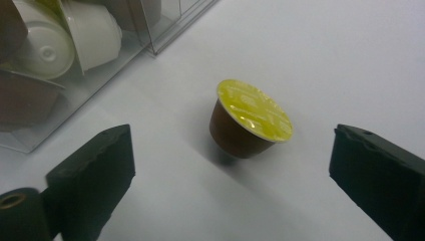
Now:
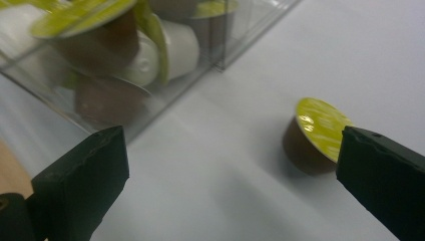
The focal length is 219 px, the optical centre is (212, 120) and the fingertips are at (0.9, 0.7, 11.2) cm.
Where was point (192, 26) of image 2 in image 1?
[109, 7]
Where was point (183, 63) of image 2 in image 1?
[101, 50]
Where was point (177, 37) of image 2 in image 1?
[87, 20]
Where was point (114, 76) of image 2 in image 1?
[5, 70]
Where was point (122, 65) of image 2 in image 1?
[7, 55]
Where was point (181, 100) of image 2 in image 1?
[108, 90]
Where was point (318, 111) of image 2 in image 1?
[240, 91]
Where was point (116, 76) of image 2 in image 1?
[7, 70]
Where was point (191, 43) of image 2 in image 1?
[106, 27]
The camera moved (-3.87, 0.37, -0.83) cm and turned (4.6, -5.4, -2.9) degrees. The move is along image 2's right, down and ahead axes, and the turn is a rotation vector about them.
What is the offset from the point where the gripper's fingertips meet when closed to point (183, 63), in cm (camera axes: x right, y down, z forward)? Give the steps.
In image 1: (101, 50)
Lens distortion: small
Corrected for the turn = (101, 50) rotated by (-4.6, 5.4, 2.9) degrees = (131, 67)
Shift in x = 131 - 183 = -52 px
Pixels from centre = 131 - 212 = -81 px
Depth = (focal length · move right - pixels from centre · move ahead) / shift = (219 · (-3.87) - (-81) · (-0.83)) / (-52) = (-847.53 - 67.23) / (-52) = -914.76 / (-52) = 17.6 cm
Right of the camera = (x - centre x) · depth / focal length = (183 - 212) · 17.6 / 219 = -2.3 cm
Down from the camera = (y - centre y) · depth / focal length = (63 - 120) · 17.6 / 219 = -4.6 cm
From the fingertips = (right, down, depth) - fingertips = (-2.3, -4.6, 17.6) - (0.9, 0.7, 11.2) = (-3.2, -5.3, 6.4) cm
Between the fingers? no
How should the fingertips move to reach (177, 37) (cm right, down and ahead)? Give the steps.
In image 1: (87, 20)
Lens distortion: small
Corrected for the turn = (87, 20) rotated by (-4.6, 5.4, 2.9) degrees = (121, 39)
Shift in x = 121 - 177 = -56 px
Pixels from centre = 121 - 212 = -91 px
Depth = (focal length · move right - pixels from centre · move ahead) / shift = (219 · (-3.87) - (-91) · (-0.83)) / (-56) = (-847.53 - 75.53) / (-56) = -923.06 / (-56) = 16.5 cm
Right of the camera = (x - centre x) · depth / focal length = (177 - 212) · 16.5 / 219 = -2.6 cm
Down from the camera = (y - centre y) · depth / focal length = (37 - 120) · 16.5 / 219 = -6.3 cm
From the fingertips = (right, down, depth) - fingertips = (-2.6, -6.3, 16.5) - (0.9, 0.7, 11.2) = (-3.5, -7.0, 5.3) cm
Between the fingers? no
